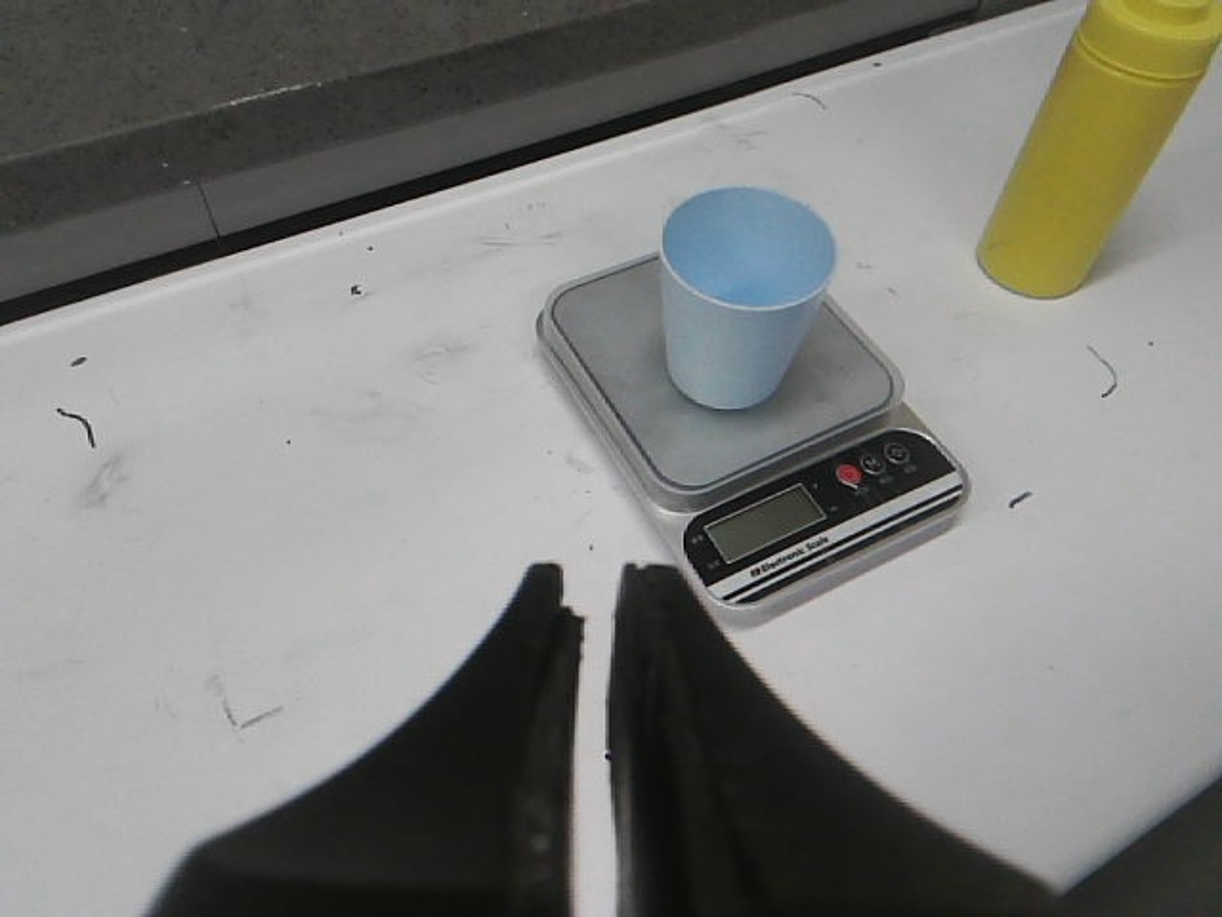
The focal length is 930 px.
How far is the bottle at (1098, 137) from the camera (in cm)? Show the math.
Actual size ≈ 6.0 cm
Endpoints: (1041, 109), (1150, 163)
Size in the image = √((1150 - 1041)² + (163 - 109)²) = 122 px
Distance = focal length · actual size / size in the image = 930 · 6.0 / 122 = 45.7 cm
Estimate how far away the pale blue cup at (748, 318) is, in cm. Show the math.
Actual size ≈ 9.8 cm
Endpoints: (748, 188), (748, 405)
Size in the image = 405 - 188 = 217 px
Distance = focal length · actual size / size in the image = 930 · 9.8 / 217 = 42.0 cm
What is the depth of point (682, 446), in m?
0.433
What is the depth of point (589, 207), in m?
0.592
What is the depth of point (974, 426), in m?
0.492
